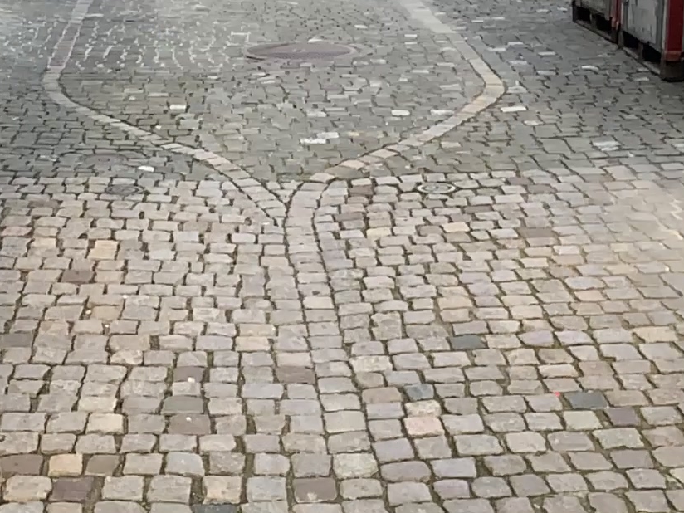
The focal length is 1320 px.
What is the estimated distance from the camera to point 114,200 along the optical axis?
476 centimetres

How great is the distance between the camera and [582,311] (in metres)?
3.80

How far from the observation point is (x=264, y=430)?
313cm

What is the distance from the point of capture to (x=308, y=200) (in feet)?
15.9

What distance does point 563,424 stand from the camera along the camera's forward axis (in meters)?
3.15

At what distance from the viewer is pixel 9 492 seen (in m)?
2.78

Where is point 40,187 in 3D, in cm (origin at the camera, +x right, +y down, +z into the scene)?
(-112, -25, 486)

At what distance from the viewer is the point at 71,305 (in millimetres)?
3783

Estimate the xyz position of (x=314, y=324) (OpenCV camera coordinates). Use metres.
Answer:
(-0.08, 0.19, 3.75)

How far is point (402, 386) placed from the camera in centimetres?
336

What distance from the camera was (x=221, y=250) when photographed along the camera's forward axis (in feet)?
14.2
